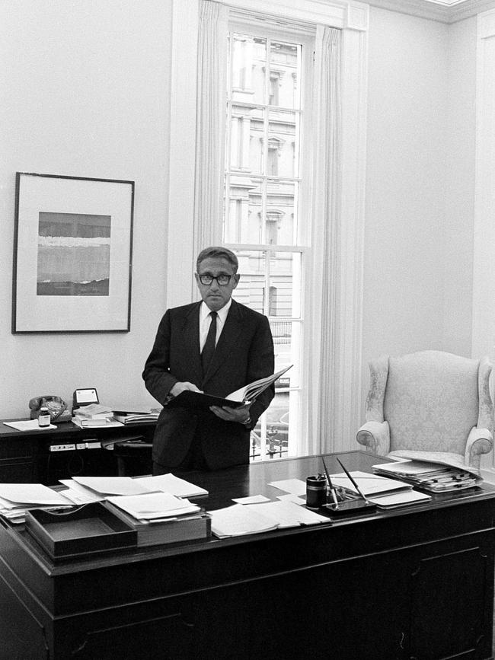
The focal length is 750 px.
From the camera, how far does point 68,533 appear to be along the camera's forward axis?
2.38 metres

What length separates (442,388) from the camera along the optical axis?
5797 mm

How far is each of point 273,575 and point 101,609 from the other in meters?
0.63

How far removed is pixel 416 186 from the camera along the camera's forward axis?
6621mm

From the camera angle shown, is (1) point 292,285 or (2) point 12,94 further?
(1) point 292,285

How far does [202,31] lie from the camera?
5535mm

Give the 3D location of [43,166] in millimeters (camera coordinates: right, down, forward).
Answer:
(-1374, -1100, 5043)

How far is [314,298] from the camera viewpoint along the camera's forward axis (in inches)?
242

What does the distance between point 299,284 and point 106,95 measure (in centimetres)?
214

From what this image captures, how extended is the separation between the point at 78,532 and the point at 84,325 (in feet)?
9.73

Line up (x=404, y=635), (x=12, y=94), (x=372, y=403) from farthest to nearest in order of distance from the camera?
(x=372, y=403) → (x=12, y=94) → (x=404, y=635)

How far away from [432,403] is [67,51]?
12.1 ft

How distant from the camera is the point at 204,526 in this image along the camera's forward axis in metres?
2.45

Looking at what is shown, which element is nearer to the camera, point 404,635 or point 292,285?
point 404,635

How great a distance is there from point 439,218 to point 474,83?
1.18m

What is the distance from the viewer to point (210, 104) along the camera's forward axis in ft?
18.4

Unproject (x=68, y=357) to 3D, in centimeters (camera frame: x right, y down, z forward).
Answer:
(-124, 19, 519)

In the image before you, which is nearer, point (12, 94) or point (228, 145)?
point (12, 94)

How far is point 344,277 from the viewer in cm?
627

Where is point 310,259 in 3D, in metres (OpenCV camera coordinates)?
(0.52, -0.58, 6.19)

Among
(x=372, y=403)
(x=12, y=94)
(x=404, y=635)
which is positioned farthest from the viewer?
(x=372, y=403)

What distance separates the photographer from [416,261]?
6668 mm

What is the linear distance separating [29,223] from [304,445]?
2.80 metres
